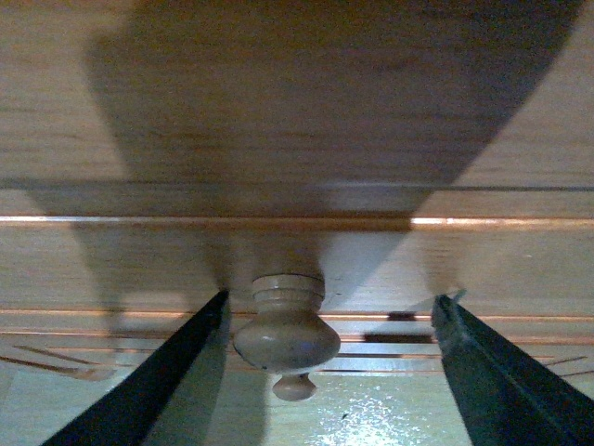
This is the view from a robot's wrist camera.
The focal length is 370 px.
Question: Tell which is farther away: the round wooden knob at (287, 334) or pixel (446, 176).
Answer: The round wooden knob at (287, 334).

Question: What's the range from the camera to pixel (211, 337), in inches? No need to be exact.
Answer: 3 inches.

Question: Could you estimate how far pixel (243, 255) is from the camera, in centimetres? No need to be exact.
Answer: 8 centimetres.

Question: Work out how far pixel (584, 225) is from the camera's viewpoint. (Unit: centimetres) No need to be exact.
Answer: 7 centimetres.

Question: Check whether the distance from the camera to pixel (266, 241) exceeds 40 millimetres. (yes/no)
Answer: Yes.

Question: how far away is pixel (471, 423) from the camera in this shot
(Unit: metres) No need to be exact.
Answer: 0.08 metres.

